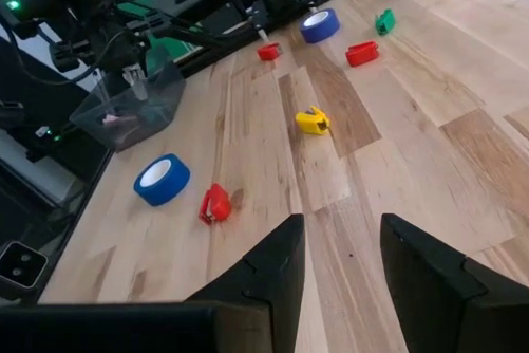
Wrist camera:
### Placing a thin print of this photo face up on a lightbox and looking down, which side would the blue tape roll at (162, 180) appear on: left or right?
left

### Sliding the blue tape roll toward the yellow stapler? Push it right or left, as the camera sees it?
right

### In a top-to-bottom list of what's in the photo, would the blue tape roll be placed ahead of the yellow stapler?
no

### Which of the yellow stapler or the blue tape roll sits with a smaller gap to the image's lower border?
the blue tape roll

